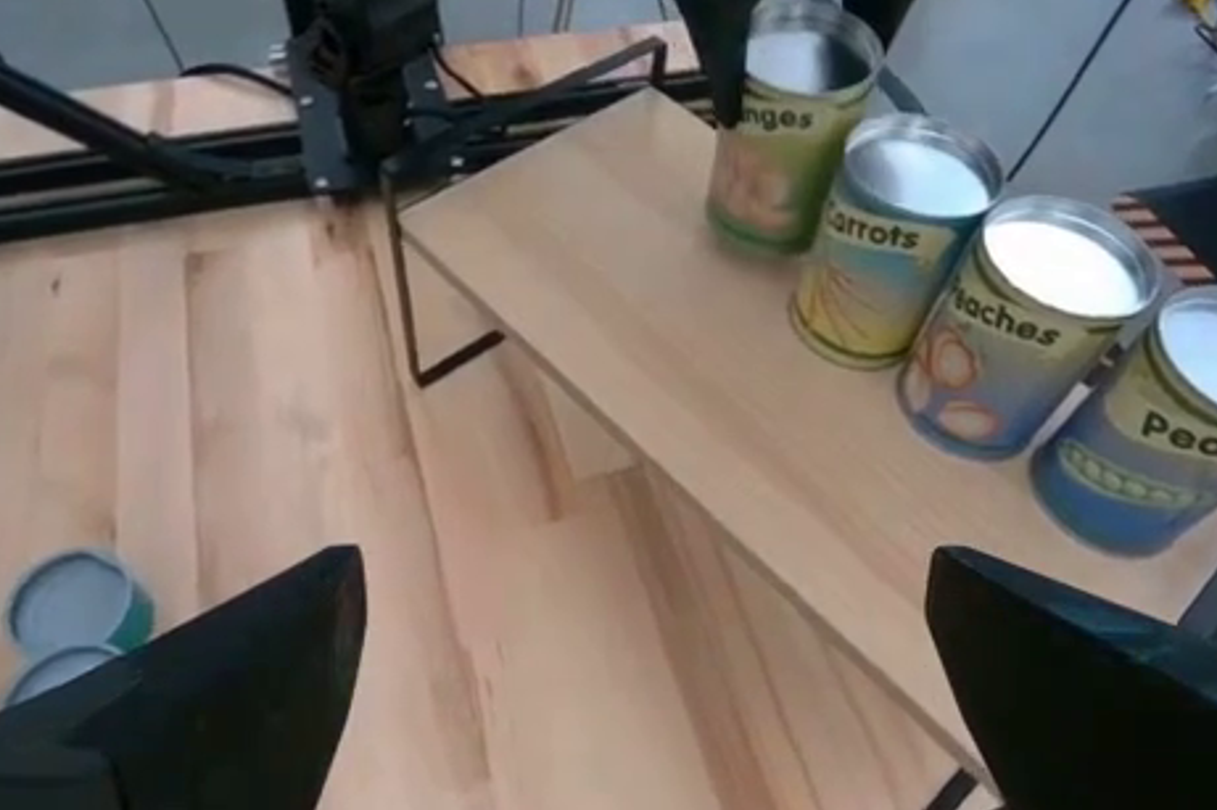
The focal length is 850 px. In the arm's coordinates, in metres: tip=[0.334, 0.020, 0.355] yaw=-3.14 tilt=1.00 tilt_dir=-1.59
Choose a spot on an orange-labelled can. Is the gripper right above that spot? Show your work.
Orange-labelled can: at (790, 133)
Spot straight below the gripper: below the picture
Gap right in the picture ≈ 0.089 m
Gap up in the picture ≈ 0.285 m
Picture right, in the arm's axes = (cos(yaw), sin(yaw)) = (cos(-3.14), sin(-3.14)) = (-1.000, -0.002)
Picture up, in the arm's axes = (-sin(yaw), cos(yaw)) = (0.002, -1.000)
Move = gap right * picture right + gap up * picture up = 0.089 * (-1.000, -0.002) + 0.285 * (0.002, -1.000) = (-0.088, -0.285) m
Target = tip + move = (0.334, 0.020) + (-0.088, -0.285) = (0.246, -0.265) m
Length of the move = sqrt((-0.088)^2 + (-0.285)^2) = 0.298 m
Lined up (within 0.02 m)? 0.298 >= 0.02, so no
